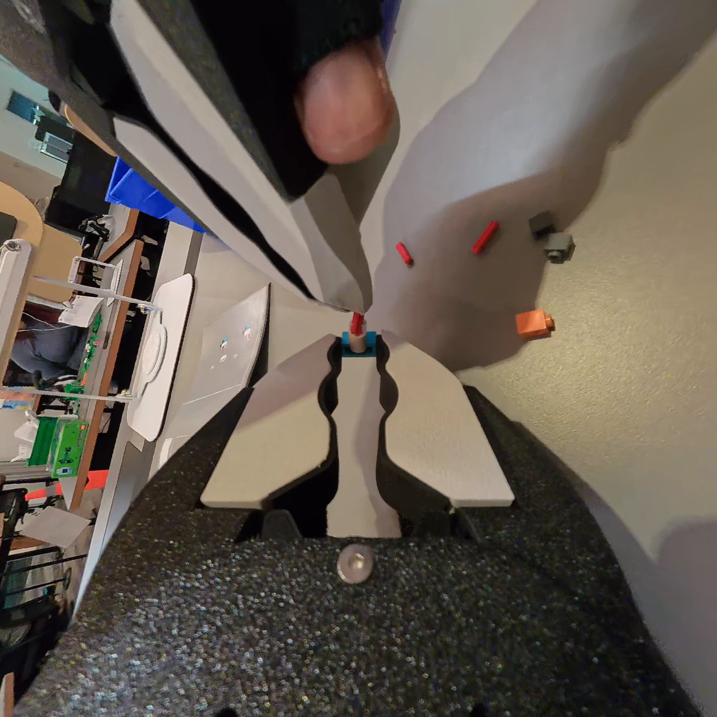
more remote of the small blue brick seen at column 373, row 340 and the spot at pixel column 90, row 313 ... the spot at pixel column 90, row 313
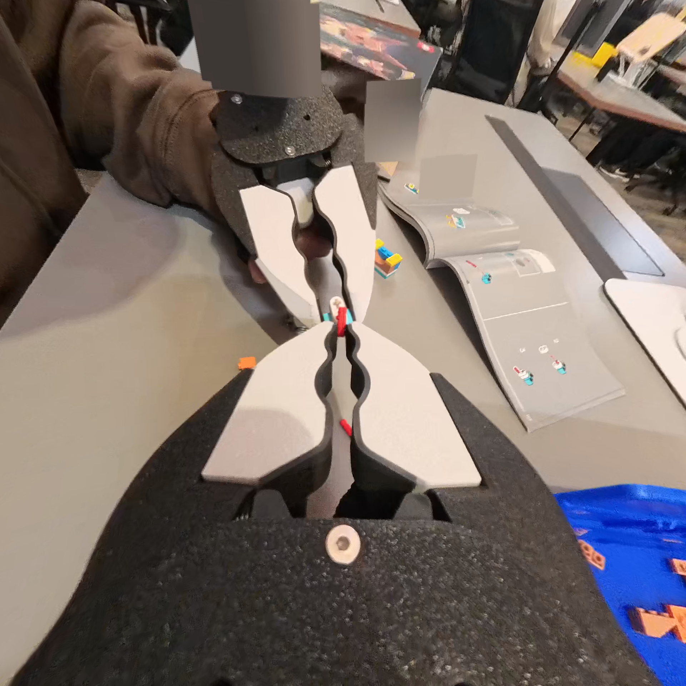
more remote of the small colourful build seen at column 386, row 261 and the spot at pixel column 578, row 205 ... the spot at pixel column 578, row 205
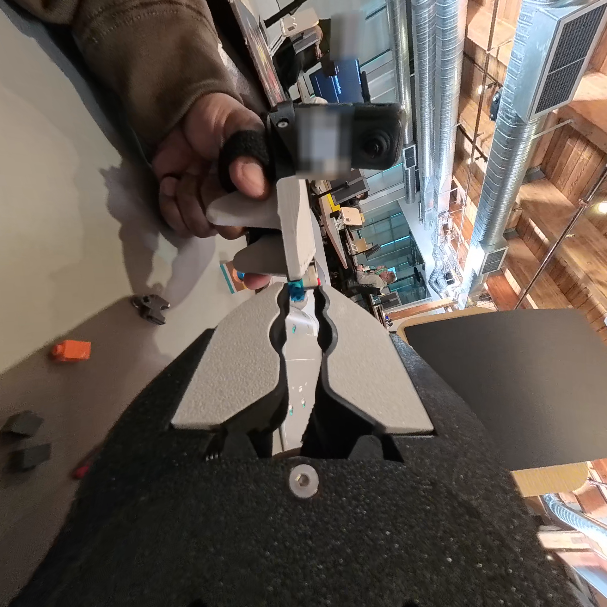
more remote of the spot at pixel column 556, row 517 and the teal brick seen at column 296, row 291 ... the spot at pixel column 556, row 517
